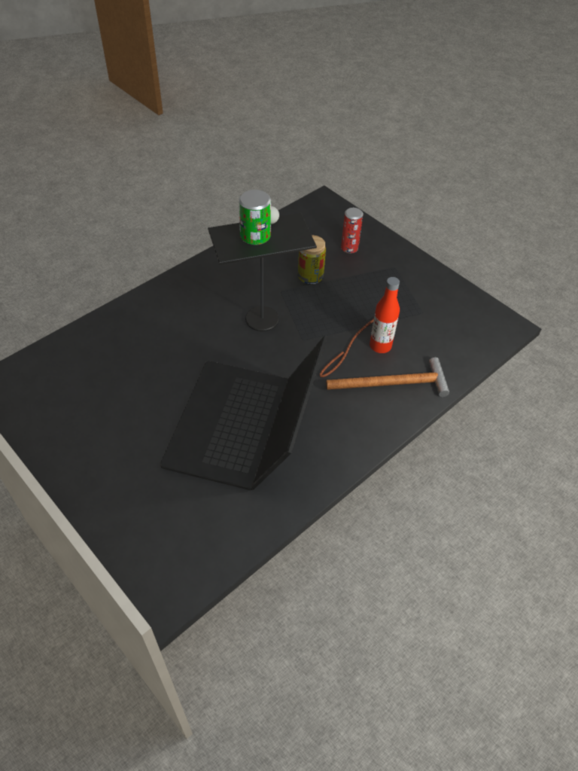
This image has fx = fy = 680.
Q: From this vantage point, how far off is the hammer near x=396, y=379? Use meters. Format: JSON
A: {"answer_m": 1.72}
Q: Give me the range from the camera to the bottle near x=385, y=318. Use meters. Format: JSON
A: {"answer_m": 1.70}
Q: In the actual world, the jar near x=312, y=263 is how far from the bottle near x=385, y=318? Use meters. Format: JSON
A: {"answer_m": 0.31}
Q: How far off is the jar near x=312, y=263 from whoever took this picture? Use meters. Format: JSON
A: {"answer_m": 1.89}
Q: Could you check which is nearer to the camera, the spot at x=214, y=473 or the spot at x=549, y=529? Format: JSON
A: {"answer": "spot at x=214, y=473"}
